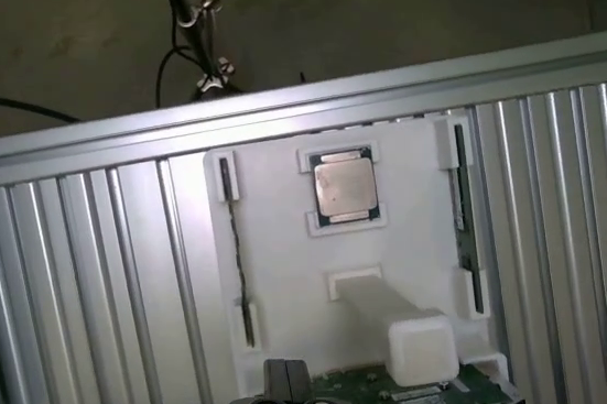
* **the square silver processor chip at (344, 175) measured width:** 4.3cm
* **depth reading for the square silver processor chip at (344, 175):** 31.0cm
